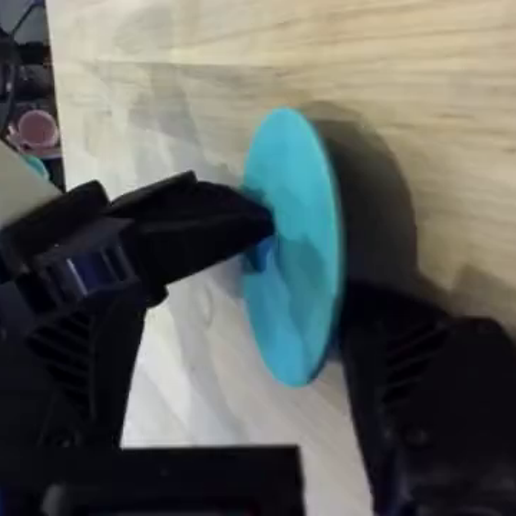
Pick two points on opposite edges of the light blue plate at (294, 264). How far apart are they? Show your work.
Physical size ≈ 11.1 cm
Edge pixels: (293, 111), (293, 384)
Size in pixels = 384 - 111 = 273 px
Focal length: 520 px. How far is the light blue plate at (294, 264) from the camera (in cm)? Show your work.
Distance = focal length × physical size / size in pixels = 520 × 11.1 / 273 = 21.1 cm
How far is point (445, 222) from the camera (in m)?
0.17
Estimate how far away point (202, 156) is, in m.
0.32
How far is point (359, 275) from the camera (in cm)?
21.0
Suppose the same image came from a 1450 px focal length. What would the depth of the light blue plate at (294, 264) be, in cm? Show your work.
Distance = focal length × physical size / size in pixels = 1450 × 11.1 / 273 = 59.0 cm
